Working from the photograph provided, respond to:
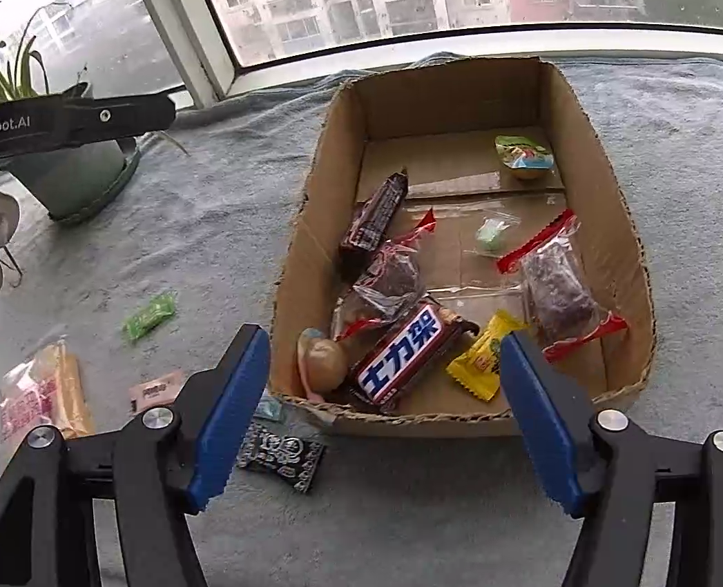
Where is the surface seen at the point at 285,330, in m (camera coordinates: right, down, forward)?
(-0.037, 0.018, 0.205)

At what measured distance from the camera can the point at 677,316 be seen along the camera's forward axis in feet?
0.662

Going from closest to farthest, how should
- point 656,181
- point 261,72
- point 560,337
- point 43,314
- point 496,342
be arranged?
point 560,337 → point 496,342 → point 656,181 → point 43,314 → point 261,72

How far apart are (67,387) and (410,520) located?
254 mm

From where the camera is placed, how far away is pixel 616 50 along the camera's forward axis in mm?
336

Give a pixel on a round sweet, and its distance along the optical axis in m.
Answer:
(320, 361), 0.210 m

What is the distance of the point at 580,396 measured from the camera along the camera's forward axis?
0.085 metres

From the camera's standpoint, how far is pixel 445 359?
0.737ft

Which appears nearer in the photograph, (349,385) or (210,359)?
(349,385)

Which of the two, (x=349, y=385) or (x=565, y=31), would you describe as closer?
(x=349, y=385)

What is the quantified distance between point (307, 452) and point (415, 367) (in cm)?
7.6

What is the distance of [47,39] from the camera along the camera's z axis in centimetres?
42.1

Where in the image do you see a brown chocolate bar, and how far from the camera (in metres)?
(410, 352), 0.213 metres

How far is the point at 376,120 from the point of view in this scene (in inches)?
13.17

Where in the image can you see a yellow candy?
[480, 355]

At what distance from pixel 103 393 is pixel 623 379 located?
0.339 m

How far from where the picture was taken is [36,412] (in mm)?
237

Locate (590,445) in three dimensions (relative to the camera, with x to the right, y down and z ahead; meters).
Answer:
(0.044, 0.032, 0.071)

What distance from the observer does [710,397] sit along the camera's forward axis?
0.171 meters

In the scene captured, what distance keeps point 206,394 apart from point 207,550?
0.593 ft

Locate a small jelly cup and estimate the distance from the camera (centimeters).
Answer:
[522, 154], 26.2 centimeters
